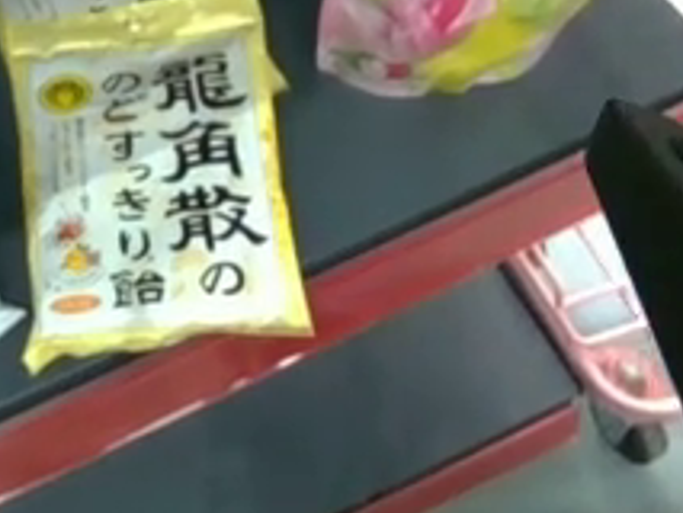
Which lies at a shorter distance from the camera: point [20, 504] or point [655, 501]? point [20, 504]
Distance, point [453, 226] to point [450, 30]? 96 millimeters
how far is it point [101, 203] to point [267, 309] 92 millimeters
